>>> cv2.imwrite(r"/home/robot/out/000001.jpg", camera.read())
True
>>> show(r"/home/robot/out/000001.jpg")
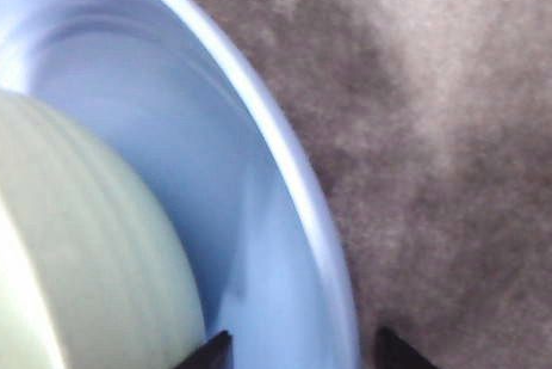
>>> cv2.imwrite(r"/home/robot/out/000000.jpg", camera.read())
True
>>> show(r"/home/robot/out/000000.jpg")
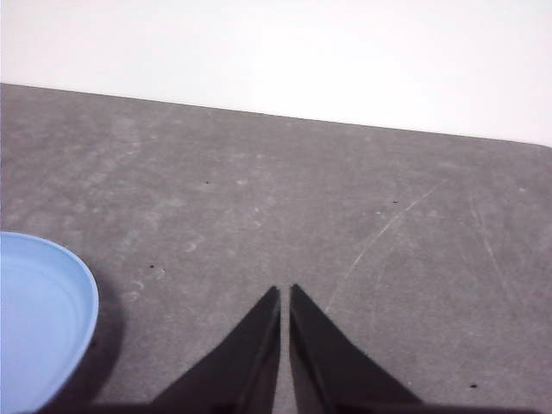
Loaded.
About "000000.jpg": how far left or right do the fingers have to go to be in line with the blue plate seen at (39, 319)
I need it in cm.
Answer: 16.5 centimeters to the left
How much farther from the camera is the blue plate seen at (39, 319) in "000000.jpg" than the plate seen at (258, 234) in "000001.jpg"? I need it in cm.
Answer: 13.5 centimeters
